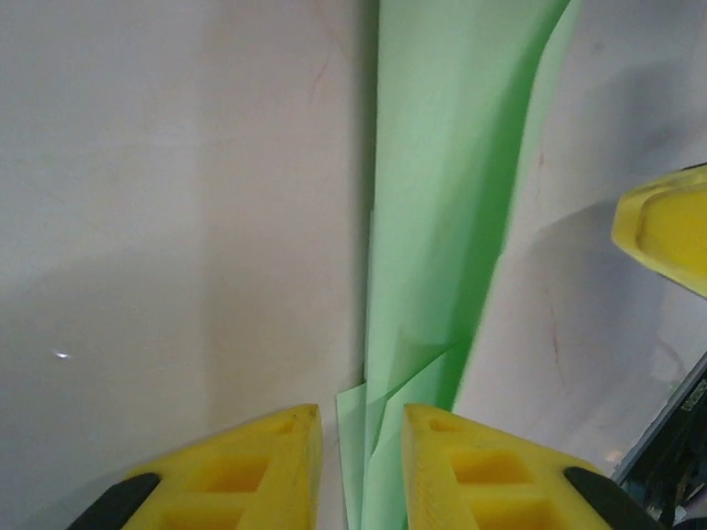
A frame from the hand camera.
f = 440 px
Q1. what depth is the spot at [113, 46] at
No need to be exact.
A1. about 6 cm

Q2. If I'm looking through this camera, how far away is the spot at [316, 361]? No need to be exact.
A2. about 10 cm

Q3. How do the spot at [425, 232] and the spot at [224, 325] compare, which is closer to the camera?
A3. the spot at [224, 325]

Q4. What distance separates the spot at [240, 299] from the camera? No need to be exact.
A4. about 8 cm

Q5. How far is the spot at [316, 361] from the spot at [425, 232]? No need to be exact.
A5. about 4 cm

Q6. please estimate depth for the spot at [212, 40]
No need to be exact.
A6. about 7 cm

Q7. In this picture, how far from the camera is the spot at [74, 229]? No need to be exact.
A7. about 6 cm

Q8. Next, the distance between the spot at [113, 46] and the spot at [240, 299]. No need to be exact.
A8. about 4 cm

